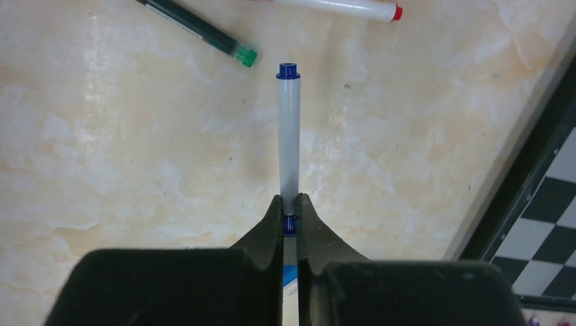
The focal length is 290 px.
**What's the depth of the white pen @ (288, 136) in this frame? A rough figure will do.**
Its depth is about 12 centimeters.

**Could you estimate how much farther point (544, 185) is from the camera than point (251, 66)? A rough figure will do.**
by 4 centimeters

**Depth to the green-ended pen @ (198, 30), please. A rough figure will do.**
Approximately 15 centimeters.

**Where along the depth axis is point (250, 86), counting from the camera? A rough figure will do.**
Around 17 centimeters.

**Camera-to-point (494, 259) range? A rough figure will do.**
Roughly 23 centimeters from the viewpoint.

